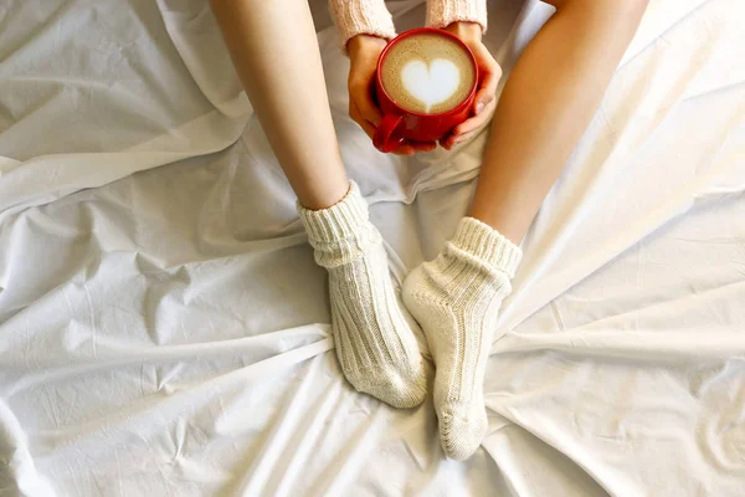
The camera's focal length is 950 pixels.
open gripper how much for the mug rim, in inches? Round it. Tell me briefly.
4 inches or so.
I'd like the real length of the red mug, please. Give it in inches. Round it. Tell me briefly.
My estimate is 5 inches.
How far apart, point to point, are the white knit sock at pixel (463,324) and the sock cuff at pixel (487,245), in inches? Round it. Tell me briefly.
~4 inches
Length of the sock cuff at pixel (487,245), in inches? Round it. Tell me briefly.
That's around 3 inches.
